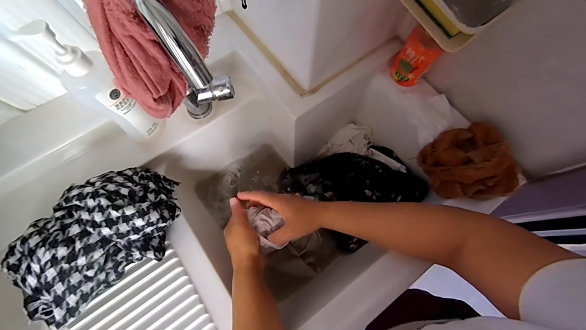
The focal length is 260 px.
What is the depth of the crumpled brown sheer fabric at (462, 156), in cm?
44.1
